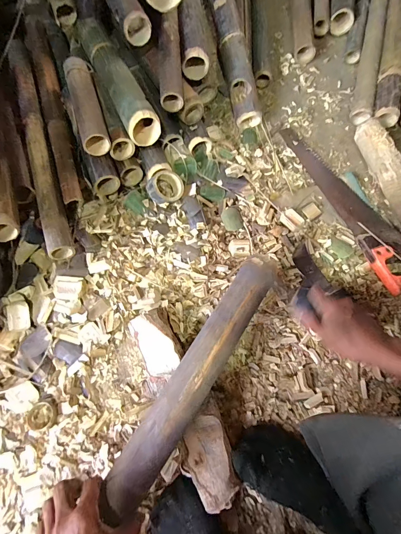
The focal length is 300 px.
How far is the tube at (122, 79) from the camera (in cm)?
68.4
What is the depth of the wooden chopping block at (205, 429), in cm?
52.5
